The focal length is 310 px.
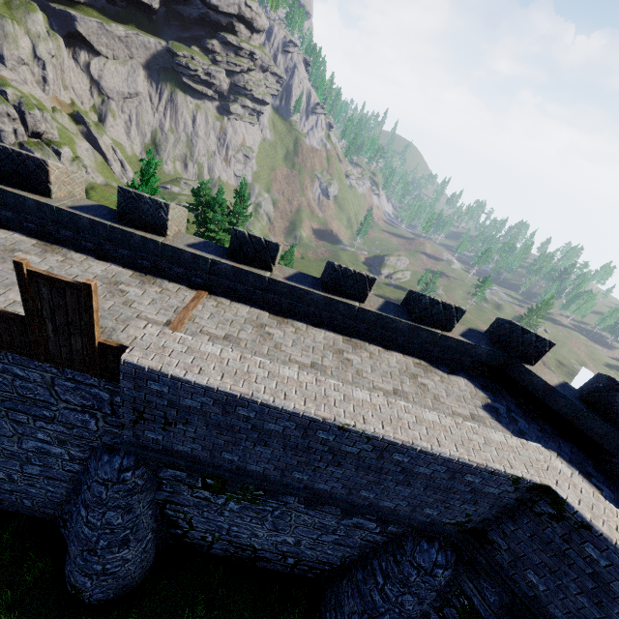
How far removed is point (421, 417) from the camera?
621cm

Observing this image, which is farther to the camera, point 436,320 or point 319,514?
point 436,320

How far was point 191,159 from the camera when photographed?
75.6 metres

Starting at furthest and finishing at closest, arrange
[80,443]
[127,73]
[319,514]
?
[127,73], [319,514], [80,443]

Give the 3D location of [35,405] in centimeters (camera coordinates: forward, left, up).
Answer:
(673, 596, -209)

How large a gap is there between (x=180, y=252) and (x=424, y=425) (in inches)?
284

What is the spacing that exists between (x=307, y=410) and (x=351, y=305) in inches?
164

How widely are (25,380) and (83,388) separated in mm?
1198

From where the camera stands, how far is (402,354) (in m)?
9.62

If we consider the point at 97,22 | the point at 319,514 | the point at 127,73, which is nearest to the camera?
the point at 319,514

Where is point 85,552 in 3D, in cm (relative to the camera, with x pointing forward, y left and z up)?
(784, 567, -616)

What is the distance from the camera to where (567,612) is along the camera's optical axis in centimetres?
604

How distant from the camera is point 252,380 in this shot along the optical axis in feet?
18.2

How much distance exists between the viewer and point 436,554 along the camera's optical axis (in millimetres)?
7984

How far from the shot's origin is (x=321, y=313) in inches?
360

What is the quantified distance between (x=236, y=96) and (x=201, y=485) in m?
93.6

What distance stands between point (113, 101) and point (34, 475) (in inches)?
3246

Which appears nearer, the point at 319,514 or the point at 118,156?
the point at 319,514

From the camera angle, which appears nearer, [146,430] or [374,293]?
[146,430]

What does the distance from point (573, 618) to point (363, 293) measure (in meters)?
7.92

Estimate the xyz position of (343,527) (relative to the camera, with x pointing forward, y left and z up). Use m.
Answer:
(8.64, -0.96, -6.09)

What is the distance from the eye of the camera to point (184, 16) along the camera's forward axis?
68125mm

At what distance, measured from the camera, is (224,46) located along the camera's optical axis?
71375 mm
